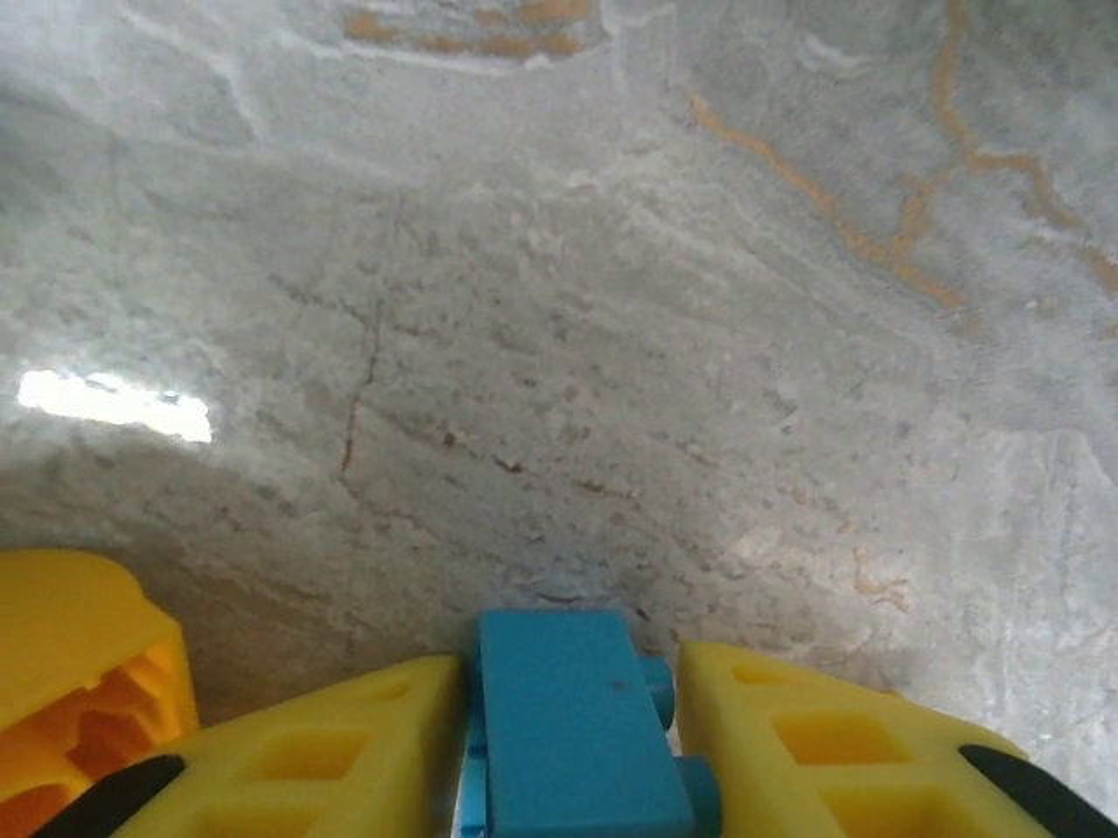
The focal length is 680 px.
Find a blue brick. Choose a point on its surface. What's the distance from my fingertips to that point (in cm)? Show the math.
Where the fingertips would meet: at (569, 677), depth ≈ 9.3 cm
Blue brick: at (568, 725), depth ≈ 7.0 cm
Forward = object depth - fingertip depth = 7.0 - 9.3 = -2.3 cm
Right of the fingertips ≈ 0.0 cm
Down from the fingertips ≈ -0.4 cm
Distance = √(forward² + right² + down²) = √((-2.3)² + 0.0² + (-0.4)²) = 2.3 cm
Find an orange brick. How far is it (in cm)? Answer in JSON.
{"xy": [70, 690], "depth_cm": 5.9}
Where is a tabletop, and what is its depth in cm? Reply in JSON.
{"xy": [577, 350], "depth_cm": 7.7}
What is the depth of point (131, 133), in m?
0.061
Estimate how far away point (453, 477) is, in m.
0.080
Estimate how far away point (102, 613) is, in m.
0.066
